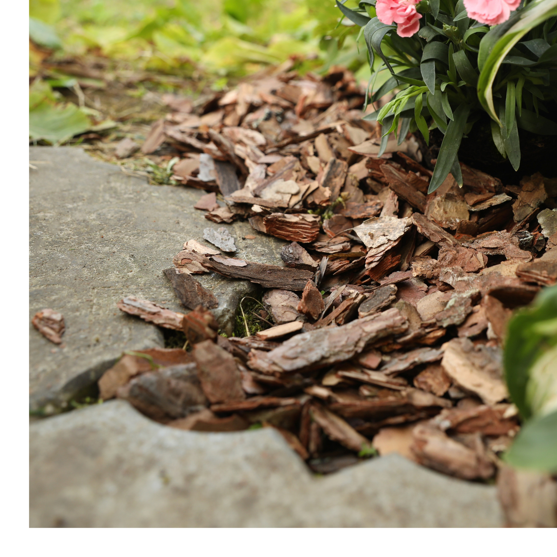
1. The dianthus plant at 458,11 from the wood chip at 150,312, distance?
about 247 mm
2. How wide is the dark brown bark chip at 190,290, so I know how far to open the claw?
about 16 mm
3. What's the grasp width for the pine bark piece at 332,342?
about 19 mm
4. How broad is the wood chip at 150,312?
about 10 mm
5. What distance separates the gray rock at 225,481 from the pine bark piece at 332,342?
about 101 mm
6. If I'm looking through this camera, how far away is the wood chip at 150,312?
about 516 mm
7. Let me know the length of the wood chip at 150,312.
about 36 mm
